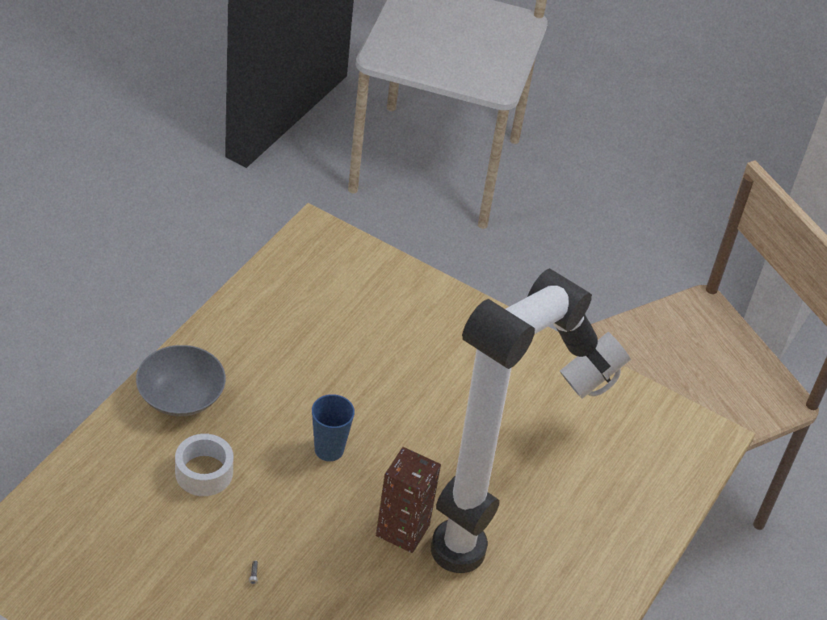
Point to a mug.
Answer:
[589,374]

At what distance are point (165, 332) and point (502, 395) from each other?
184.6 centimetres

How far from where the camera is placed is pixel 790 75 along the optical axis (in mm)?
5110

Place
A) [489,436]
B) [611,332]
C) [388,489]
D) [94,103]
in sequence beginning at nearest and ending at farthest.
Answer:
[489,436] → [388,489] → [611,332] → [94,103]

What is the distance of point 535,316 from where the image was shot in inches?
96.44

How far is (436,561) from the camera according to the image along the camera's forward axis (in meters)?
2.79

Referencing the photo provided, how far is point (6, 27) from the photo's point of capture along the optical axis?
4889mm

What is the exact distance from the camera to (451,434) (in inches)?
117.68

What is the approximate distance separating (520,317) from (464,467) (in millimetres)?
320

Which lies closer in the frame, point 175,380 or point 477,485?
point 477,485

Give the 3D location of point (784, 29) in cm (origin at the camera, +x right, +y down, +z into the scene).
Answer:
(120.9, -91.4, 527.2)

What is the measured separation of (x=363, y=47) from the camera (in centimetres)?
426.1

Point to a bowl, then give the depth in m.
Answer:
[180, 379], 3.008 m

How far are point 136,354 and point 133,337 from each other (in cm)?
5.7

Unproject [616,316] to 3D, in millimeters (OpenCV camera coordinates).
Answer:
(463, 16, 3693)

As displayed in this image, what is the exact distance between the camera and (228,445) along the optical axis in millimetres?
2862

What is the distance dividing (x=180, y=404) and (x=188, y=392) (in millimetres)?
30

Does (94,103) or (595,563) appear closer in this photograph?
(595,563)

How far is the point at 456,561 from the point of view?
108.71 inches
